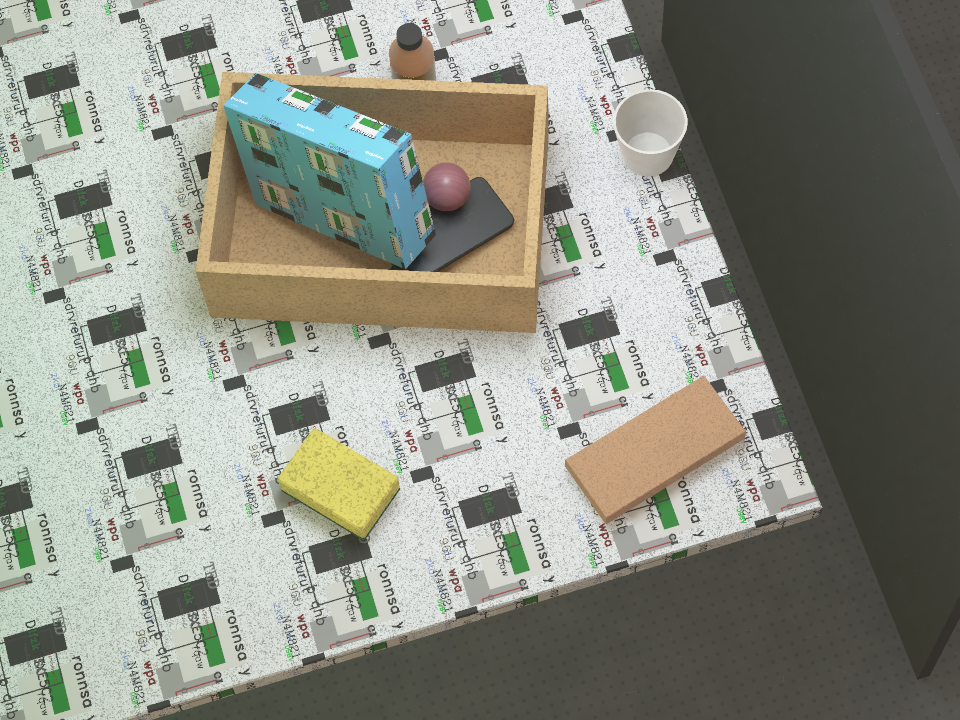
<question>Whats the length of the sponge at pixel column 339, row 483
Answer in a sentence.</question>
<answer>Measured along its longest side, the sponge at pixel column 339, row 483 is about 0.12 metres.</answer>
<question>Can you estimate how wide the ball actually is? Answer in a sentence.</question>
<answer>A grasp on the ball requires a jaw opening of about 0.05 metres.</answer>
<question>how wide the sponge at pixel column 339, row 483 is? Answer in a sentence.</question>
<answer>The breadth of the sponge at pixel column 339, row 483 is about 0.08 metres.</answer>
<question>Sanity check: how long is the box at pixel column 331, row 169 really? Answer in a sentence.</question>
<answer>The estimated length of the box at pixel column 331, row 169 is 0.25 metres.</answer>
